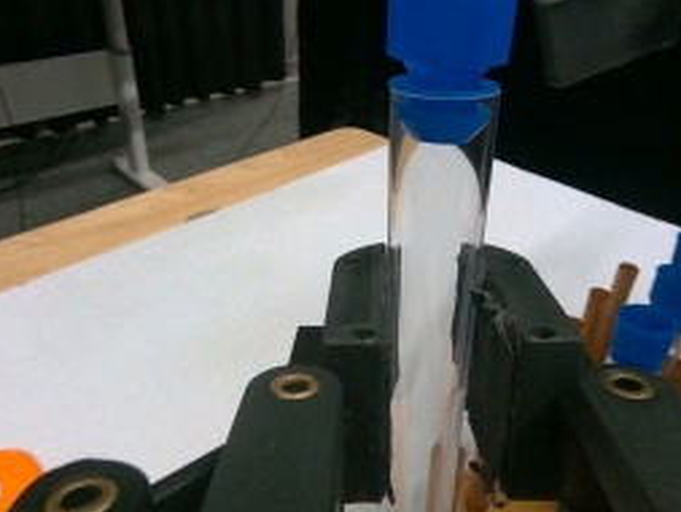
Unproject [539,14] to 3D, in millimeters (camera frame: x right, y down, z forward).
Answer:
(55, -66, 159)

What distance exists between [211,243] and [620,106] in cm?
72.8

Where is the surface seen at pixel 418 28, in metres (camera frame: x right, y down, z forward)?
(0.008, -0.023, 0.060)

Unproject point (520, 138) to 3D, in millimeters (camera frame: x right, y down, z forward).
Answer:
(322, -208, 1033)

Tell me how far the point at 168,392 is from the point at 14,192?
175.7cm

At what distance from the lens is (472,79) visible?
0.202ft

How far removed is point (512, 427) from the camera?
75 mm

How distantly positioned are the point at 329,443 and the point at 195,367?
270 millimetres

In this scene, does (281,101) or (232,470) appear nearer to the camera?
(232,470)

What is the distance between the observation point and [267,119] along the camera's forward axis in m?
2.391

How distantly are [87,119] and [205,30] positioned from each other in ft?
1.886

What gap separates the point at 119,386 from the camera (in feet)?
0.990

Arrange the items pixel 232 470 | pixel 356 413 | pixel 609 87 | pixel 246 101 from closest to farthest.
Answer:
pixel 232 470 → pixel 356 413 → pixel 609 87 → pixel 246 101

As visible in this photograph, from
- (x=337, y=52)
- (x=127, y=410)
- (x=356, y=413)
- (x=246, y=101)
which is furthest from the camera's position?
(x=246, y=101)

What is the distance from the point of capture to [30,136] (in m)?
2.086

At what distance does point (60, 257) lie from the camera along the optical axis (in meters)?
0.437

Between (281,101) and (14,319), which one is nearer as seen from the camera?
(14,319)

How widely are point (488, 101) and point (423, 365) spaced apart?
0.120ft

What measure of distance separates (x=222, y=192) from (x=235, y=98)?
2169 millimetres

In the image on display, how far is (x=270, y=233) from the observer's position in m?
0.435

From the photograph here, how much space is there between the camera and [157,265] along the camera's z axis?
1.300ft

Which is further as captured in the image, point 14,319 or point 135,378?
point 14,319

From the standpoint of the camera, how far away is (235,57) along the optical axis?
2.508 meters
